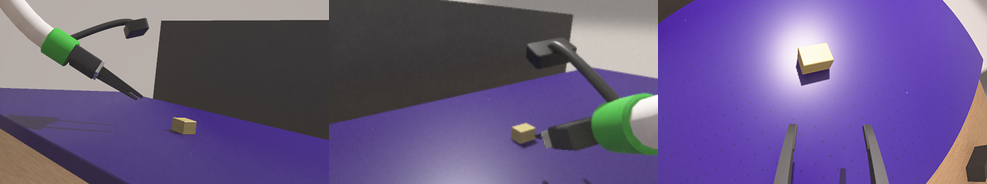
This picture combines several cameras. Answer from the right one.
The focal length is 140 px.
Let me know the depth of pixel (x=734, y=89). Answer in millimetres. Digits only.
185
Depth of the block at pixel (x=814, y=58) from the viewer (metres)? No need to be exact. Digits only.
0.19
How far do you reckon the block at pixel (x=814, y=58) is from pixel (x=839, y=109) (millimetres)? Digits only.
81
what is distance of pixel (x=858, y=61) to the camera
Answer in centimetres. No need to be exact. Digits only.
24
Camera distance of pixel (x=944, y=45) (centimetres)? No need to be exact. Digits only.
35
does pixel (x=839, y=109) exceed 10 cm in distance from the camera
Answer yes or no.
Yes.
